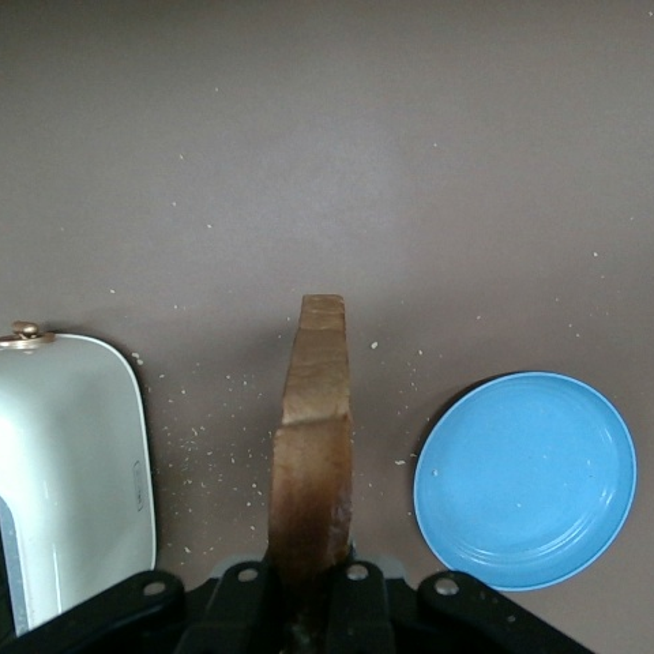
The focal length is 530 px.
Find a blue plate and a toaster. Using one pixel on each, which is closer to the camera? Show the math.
Blue plate: pixel (525, 480), depth ≈ 46.8 cm
Toaster: pixel (32, 503), depth ≈ 27.8 cm
Compare the depths: 27.8 < 46.8
Answer: toaster
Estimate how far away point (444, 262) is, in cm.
44.0
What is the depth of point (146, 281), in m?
0.422
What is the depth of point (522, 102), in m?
0.427
